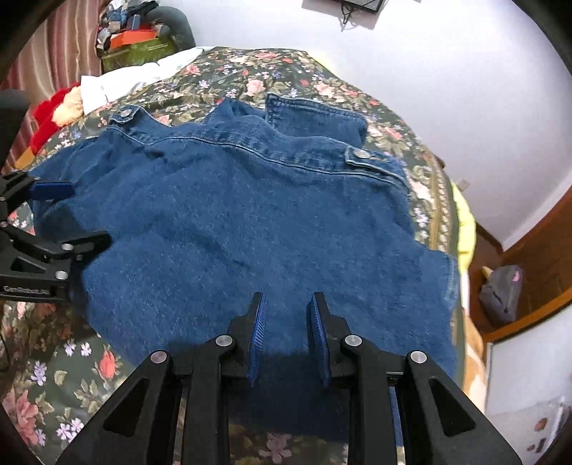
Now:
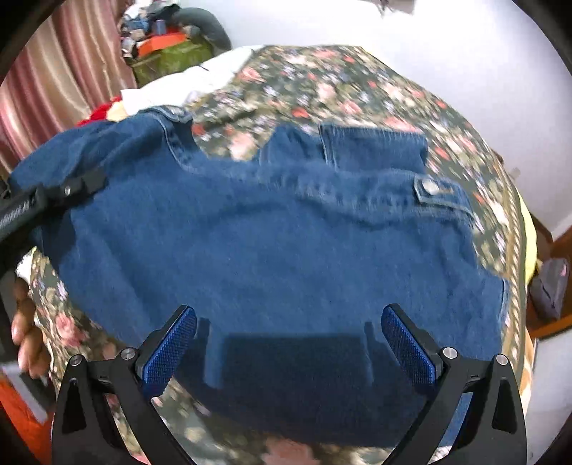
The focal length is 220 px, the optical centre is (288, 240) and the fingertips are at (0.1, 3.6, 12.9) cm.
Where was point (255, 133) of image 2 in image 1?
[173, 116]
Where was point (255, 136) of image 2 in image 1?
[172, 118]
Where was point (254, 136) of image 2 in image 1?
[171, 117]
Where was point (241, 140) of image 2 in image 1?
[163, 121]
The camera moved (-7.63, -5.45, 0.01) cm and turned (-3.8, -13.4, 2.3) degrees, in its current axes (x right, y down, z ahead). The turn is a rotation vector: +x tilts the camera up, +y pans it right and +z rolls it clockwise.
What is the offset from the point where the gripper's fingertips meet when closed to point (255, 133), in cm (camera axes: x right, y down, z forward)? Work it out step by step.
Same point in image 1: (173, 116)
Lens distortion: too large to triangulate
Estimated depth ≈ 29.6 cm
Right of the camera ≈ -4.8 cm
Down from the camera ≈ -15.8 cm
Offset = (right, down, depth) - fingertips = (-4.8, -15.8, 29.6) - (0.1, 3.6, 12.9) = (-4.9, -19.4, 16.7) cm
Between the fingers? no
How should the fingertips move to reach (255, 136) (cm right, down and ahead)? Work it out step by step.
Same point in image 1: (172, 118)
Lens distortion: too large to triangulate
Estimated depth ≈ 29.3 cm
Right of the camera ≈ -4.7 cm
Down from the camera ≈ -15.2 cm
Offset = (right, down, depth) - fingertips = (-4.7, -15.2, 29.3) - (0.1, 3.6, 12.9) = (-4.8, -18.8, 16.4) cm
Between the fingers? no
